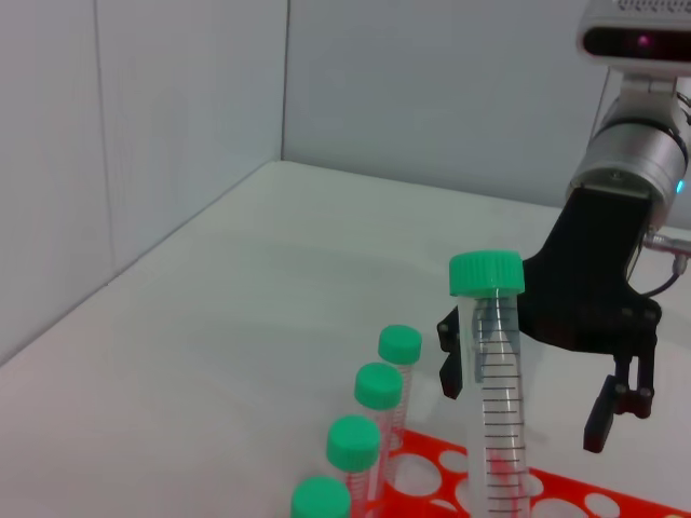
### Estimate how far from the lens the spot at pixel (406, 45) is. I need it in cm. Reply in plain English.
The z-distance from the camera to the spot at pixel (406, 45) is 77.5 centimeters.

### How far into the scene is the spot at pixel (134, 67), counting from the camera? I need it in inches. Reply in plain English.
The spot at pixel (134, 67) lies at roughly 20.3 inches from the camera.

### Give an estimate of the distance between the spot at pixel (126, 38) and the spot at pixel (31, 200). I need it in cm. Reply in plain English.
In the real scene, the spot at pixel (126, 38) and the spot at pixel (31, 200) are separated by 14.5 centimeters, point to point.

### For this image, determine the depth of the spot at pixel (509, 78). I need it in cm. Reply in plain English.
Seen from the camera, the spot at pixel (509, 78) lies at a depth of 76.0 centimeters.

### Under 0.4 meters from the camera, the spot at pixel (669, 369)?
No.

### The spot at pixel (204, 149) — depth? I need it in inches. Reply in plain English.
From the lens, the spot at pixel (204, 149) is about 26.0 inches away.

